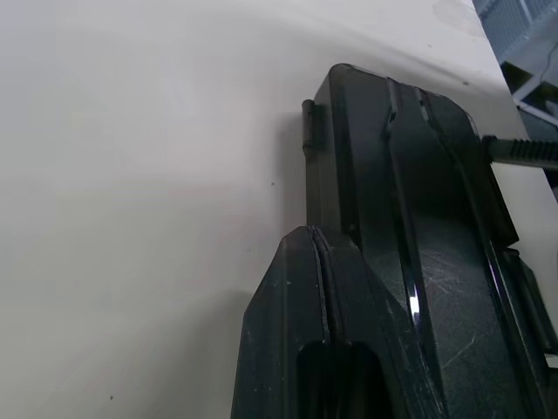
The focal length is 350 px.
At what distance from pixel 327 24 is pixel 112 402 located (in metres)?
0.228

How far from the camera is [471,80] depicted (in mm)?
256

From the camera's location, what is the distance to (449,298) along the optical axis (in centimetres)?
10.3

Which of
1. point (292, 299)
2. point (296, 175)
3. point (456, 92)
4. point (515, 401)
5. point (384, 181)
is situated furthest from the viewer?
point (456, 92)

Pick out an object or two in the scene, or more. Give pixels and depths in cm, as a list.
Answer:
- lid (435, 262): 10.9 cm

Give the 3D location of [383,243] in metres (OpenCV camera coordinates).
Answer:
(0.032, 0.010, 0.106)

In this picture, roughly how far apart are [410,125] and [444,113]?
1.01 inches

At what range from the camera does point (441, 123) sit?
0.147 metres

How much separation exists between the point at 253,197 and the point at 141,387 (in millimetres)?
71

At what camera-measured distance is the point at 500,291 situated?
0.362ft

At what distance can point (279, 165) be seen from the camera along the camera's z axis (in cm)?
14.4

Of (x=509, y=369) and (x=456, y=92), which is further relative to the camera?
(x=456, y=92)

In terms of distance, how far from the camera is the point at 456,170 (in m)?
0.132

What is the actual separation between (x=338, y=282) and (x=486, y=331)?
63mm

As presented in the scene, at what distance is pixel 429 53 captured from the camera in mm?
253

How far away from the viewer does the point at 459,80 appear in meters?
0.249

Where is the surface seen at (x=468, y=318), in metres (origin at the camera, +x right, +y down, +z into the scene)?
(0.056, 0.032, 0.101)

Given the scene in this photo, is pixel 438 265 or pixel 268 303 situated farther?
pixel 438 265
